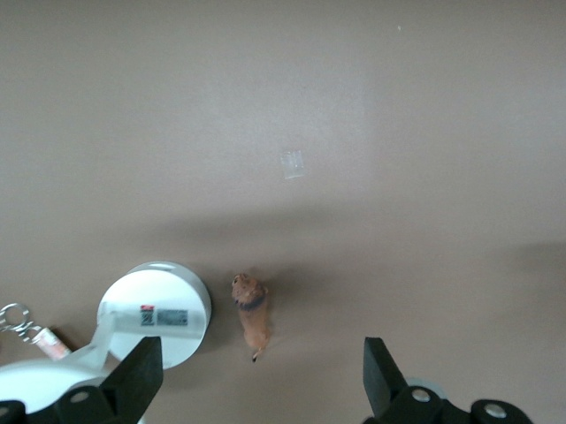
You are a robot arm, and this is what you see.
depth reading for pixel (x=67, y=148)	379 millimeters.
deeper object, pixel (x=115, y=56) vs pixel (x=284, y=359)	Pixel (x=284, y=359).
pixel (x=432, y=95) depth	396 millimeters.
